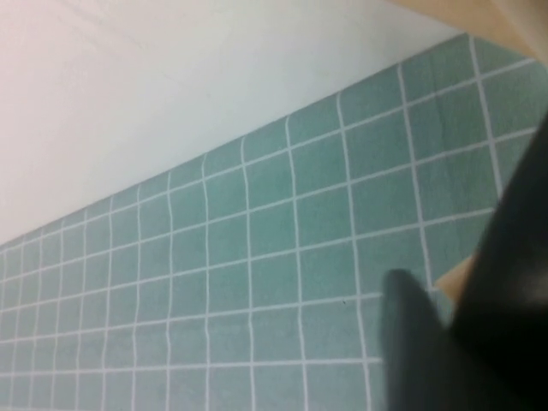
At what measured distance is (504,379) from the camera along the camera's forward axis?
6.8 cm

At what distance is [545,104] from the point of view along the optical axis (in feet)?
0.946

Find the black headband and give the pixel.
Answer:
[514, 258]
